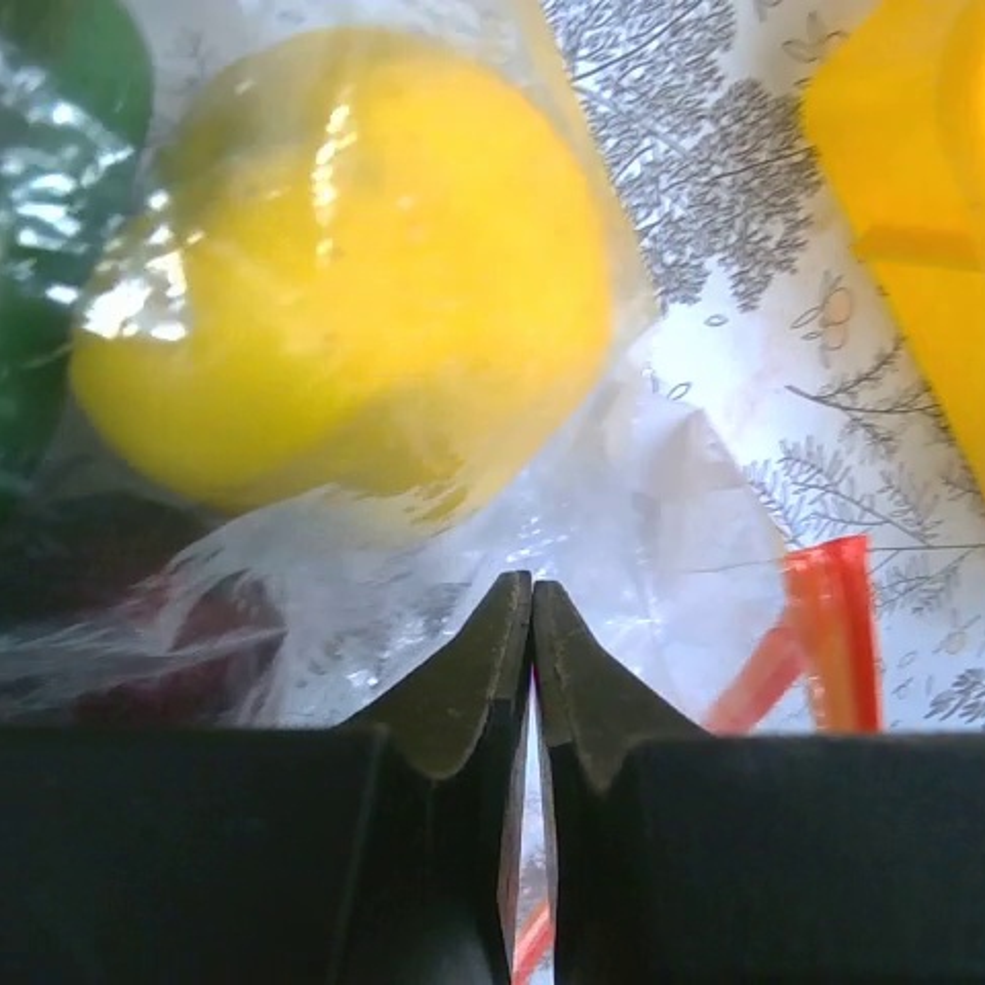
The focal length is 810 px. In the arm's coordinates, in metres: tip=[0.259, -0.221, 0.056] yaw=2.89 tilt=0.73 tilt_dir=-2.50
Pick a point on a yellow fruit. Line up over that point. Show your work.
Yellow fruit: at (349, 269)
Going straight down, the gripper lands at: (453, 534)
Offset right in the image ≈ -0.033 m
Offset up in the image ≈ 0.061 m
Image right, in the arm's axes = (cos(yaw), sin(yaw)) = (cos(2.89), sin(2.89)) = (-0.969, 0.249)
Image up, in the arm's axes = (-sin(yaw), cos(yaw)) = (-0.249, -0.969)
Move = offset right × image right + offset up × image up = -0.033 × (-0.969, 0.249) + 0.061 × (-0.249, -0.969) = (0.017, -0.067) m
Target = tip + move = (0.259, -0.221) + (0.017, -0.067) = (0.276, -0.288) m
Distance to move = √(0.017² + (-0.067)²) = 0.069 m
Lined up before the move (within 0.02 m)? 0.069 ≥ 0.02, so no
